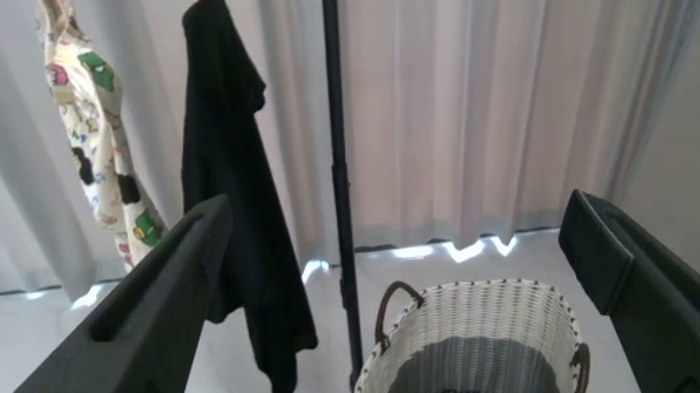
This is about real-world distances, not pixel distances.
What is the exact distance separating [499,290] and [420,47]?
2.544 ft

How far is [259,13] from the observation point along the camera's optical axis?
122.3 cm

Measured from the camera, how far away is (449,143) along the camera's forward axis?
5.035 feet

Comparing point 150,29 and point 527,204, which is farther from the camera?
point 527,204

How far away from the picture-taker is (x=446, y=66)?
138.9cm

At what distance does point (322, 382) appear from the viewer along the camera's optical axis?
126.9 cm

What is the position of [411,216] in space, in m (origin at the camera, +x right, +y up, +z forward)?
(0.237, -0.078, 1.701)

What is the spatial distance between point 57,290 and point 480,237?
5.307 ft

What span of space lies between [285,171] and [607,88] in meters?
1.123

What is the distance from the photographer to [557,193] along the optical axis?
5.596ft

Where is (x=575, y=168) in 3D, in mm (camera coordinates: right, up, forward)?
(852, 106, 1657)

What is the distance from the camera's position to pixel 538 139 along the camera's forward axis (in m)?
1.568

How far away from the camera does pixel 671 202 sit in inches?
51.49

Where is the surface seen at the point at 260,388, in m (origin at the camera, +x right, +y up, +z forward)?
(-0.255, -0.549, 1.254)

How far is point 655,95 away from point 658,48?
0.492 ft

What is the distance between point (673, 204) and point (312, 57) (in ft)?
3.823

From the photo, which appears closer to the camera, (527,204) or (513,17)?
(513,17)

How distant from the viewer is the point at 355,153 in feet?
5.018

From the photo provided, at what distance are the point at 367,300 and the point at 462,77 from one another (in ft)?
2.639

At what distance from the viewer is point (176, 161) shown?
1481 millimetres
